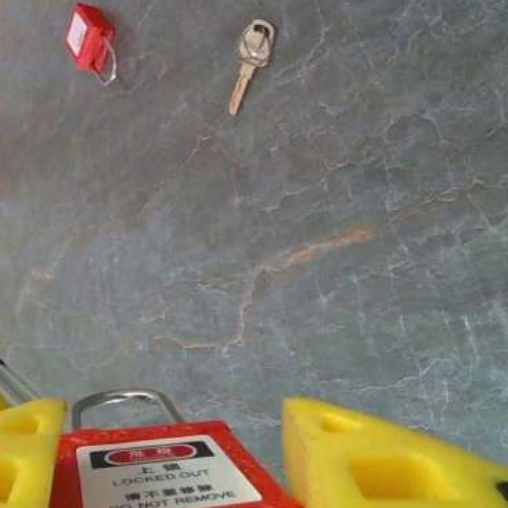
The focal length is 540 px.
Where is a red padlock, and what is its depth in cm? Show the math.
Pixel: (90, 38)
Opposite edges: (90, 6), (90, 71)
Apparent span = 71 − 6 = 65 px
Physical span ≈ 5.3 cm
Depth = focal length × physical span ÷ apparent span = 540 × 5.3 ÷ 65 = 44.0 cm
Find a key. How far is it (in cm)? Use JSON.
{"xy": [252, 58], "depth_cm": 29.3}
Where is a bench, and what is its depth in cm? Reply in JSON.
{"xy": [397, 240], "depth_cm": 22.3}
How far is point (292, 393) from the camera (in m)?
0.270
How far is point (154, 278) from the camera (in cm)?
37.8
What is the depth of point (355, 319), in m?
0.240
